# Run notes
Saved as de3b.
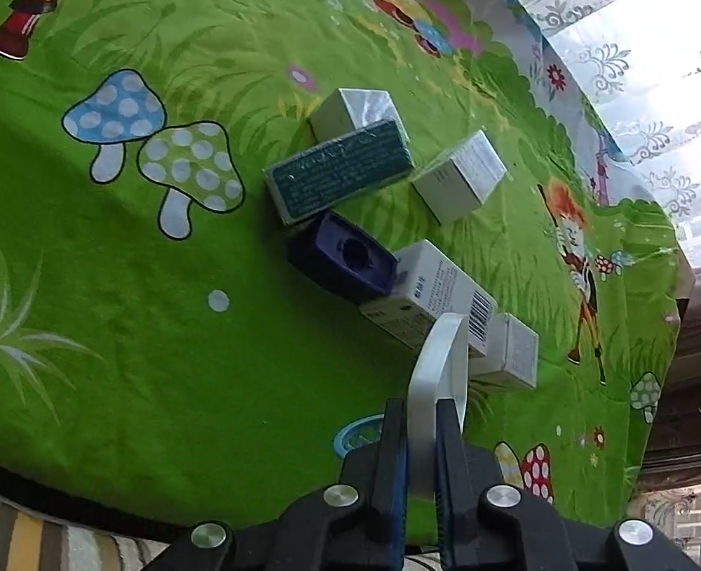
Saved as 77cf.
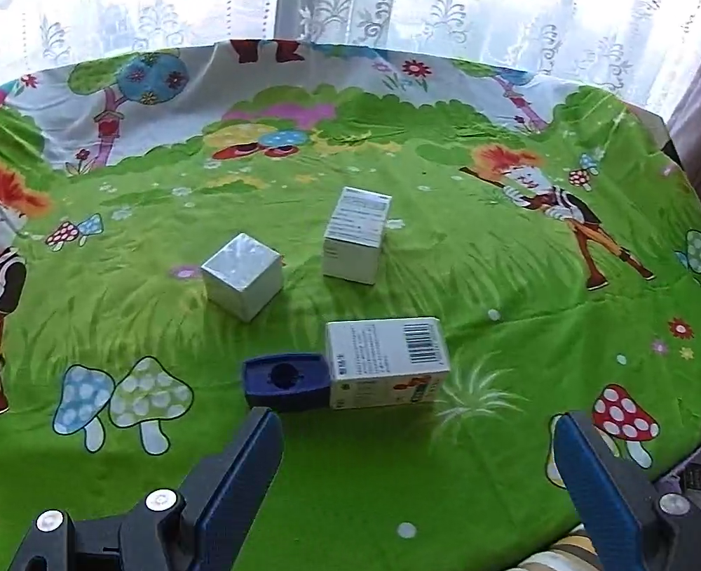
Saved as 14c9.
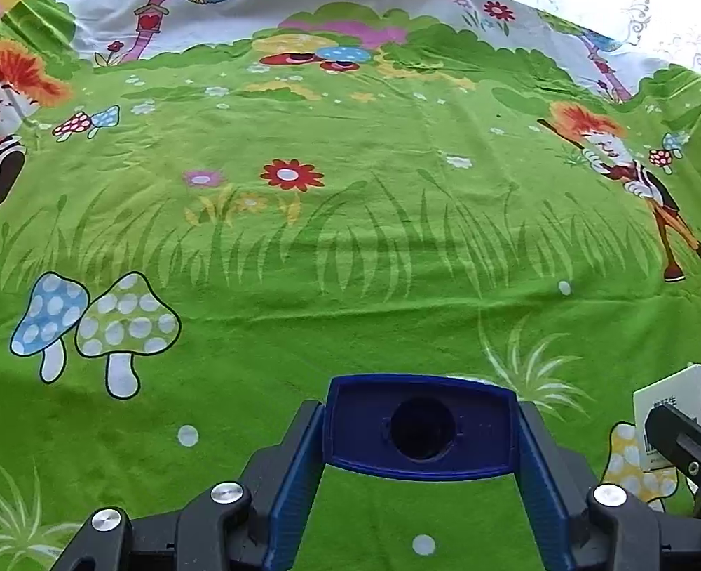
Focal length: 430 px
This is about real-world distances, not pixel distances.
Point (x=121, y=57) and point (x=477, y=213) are 38 cm apart.
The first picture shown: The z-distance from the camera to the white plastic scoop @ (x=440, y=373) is 11 cm.
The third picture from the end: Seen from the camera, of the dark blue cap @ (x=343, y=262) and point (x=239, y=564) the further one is the dark blue cap @ (x=343, y=262).
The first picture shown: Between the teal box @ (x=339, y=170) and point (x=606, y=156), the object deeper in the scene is point (x=606, y=156).
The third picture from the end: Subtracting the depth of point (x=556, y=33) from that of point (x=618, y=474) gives -13 cm.
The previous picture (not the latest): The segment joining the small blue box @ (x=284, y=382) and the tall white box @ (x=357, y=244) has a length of 11 cm.
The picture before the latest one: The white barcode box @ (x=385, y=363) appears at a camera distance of 24 cm.
